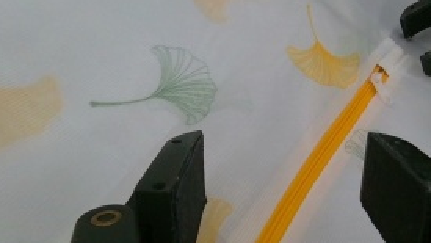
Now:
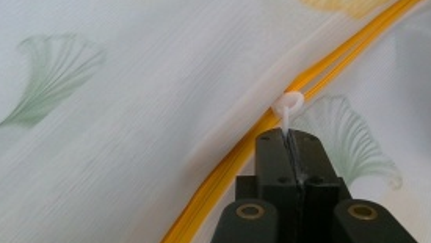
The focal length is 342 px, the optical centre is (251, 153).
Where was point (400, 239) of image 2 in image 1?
on the gripper
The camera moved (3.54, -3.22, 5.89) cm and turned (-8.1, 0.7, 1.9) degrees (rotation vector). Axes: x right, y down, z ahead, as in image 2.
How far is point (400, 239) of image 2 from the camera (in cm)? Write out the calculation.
Match in image 1: it moves with the camera, so can't triangulate
Depth by eye: about 6.3 cm
